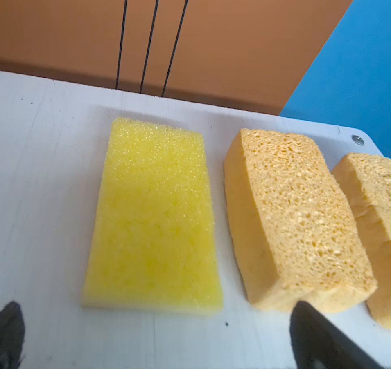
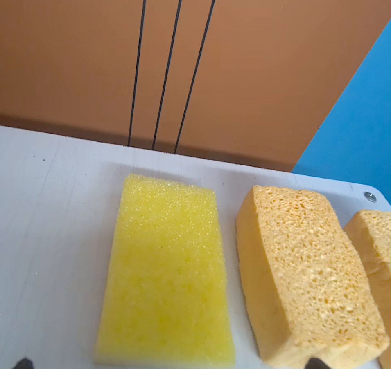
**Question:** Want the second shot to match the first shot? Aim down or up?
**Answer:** down

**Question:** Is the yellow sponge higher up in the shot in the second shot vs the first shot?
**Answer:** no

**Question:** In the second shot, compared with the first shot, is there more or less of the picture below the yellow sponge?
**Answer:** less

